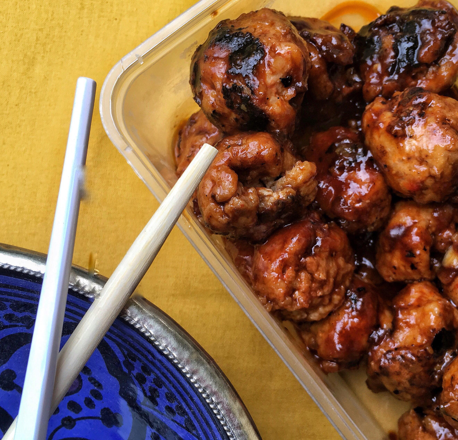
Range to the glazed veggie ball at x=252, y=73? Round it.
About 8 inches
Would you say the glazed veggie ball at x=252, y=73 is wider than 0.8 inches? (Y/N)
Y
